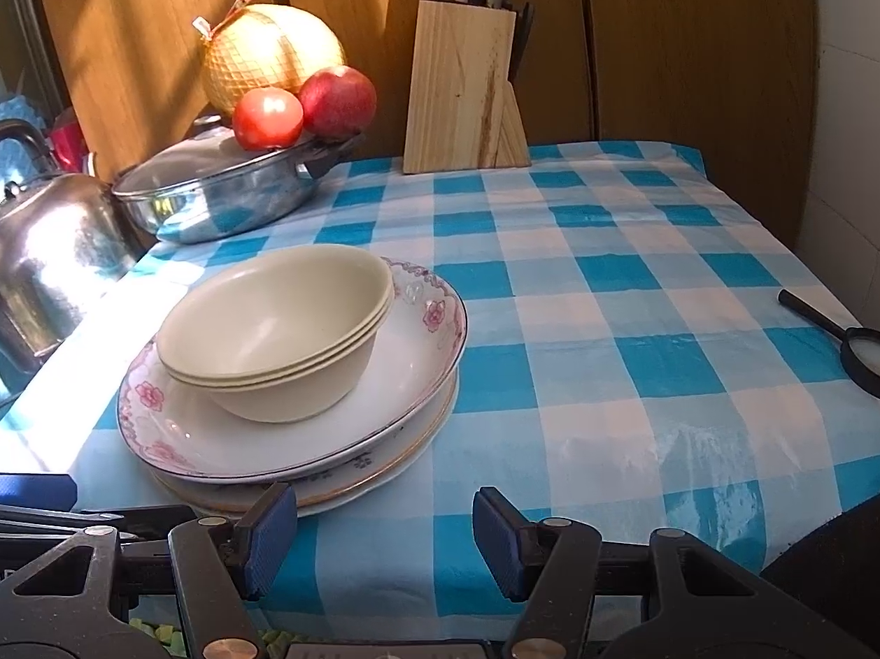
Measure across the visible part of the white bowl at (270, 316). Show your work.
True size: about 11.3 cm
Edges: (159, 355), (390, 272)
Size in pixels = sqrt((390 - 159)^2 + (355 - 272)^2) = 245 px
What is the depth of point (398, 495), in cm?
24.9
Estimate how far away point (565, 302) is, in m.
0.343
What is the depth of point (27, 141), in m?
0.493
